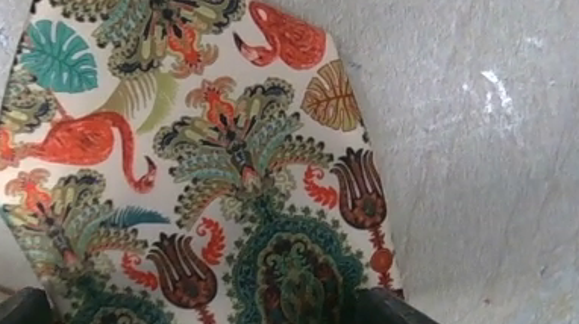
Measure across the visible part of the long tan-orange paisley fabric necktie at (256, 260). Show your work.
Physical span ≈ 8.0 cm
Edges: (32, 264), (392, 258)
Span in pixels = sqrt((392 - 32)^2 + (264 - 258)^2) = 360 px
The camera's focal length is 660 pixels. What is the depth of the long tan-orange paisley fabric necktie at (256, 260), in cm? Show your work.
Depth = focal length * physical span / span in pixels = 660 * 8.0 / 360 = 14.7 cm
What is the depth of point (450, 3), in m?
0.128
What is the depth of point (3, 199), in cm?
14.1
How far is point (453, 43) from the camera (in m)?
0.131
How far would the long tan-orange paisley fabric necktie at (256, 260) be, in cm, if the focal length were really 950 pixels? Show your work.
Depth = focal length * physical span / span in pixels = 950 * 8.0 / 360 = 21.1 cm
